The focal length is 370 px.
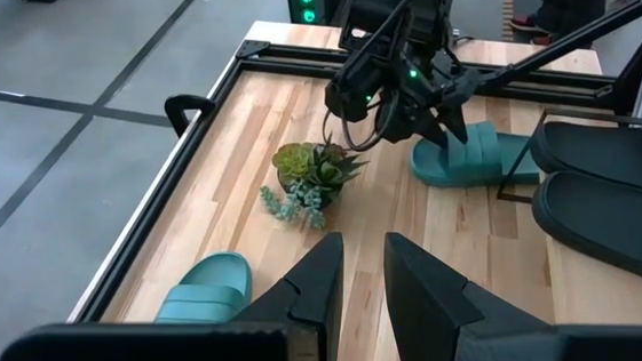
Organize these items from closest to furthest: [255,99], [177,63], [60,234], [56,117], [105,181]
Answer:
[255,99], [60,234], [105,181], [56,117], [177,63]

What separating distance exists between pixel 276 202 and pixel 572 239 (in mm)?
401

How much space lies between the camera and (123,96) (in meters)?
2.250

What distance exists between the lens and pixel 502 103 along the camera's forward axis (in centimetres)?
69.7

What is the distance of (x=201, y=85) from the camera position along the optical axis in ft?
7.429

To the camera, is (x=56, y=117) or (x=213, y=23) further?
(x=213, y=23)

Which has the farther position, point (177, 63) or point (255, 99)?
point (177, 63)

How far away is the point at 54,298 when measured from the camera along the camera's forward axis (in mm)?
1488

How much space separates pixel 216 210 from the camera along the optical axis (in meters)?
0.599

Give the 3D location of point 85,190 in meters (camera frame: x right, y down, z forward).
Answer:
(-1.139, 0.048, 1.823)

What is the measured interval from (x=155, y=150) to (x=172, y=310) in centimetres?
167.6

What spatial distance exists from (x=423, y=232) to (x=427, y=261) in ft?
1.584

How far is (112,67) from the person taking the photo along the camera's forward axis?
2.441 m

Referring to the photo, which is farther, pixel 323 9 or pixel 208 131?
pixel 323 9

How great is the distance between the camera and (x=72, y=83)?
2.366 meters

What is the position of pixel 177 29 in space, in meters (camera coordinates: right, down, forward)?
(-1.012, -1.075, 2.672)

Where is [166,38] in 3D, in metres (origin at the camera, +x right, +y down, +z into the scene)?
(-1.067, -0.985, 2.608)

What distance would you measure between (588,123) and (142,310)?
788mm

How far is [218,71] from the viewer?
91.95 inches

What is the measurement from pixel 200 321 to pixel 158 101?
204.5 cm

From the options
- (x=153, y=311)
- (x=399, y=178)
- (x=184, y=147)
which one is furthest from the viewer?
(x=184, y=147)

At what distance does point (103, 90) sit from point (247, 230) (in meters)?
2.203

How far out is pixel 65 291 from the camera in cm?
150.4
